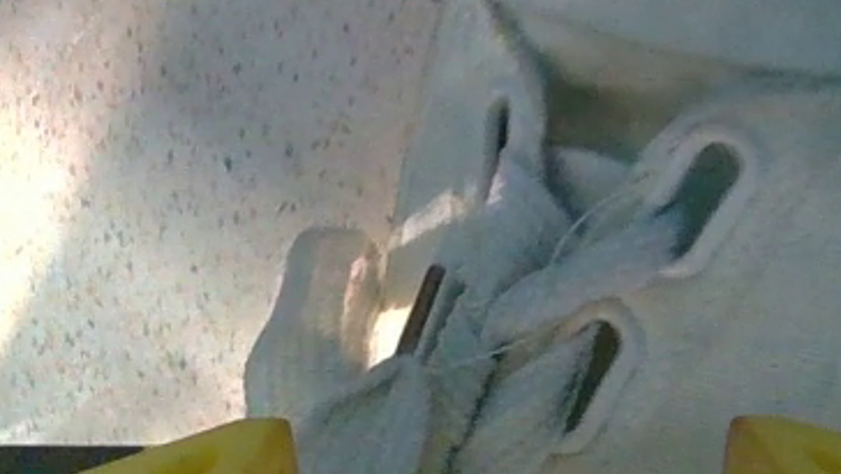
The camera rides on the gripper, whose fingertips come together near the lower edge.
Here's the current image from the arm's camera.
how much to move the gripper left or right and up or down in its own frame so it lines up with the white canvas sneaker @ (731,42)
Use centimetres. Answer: 3.0 cm right, then 2.9 cm up
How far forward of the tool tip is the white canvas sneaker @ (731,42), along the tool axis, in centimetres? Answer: 4.6 cm
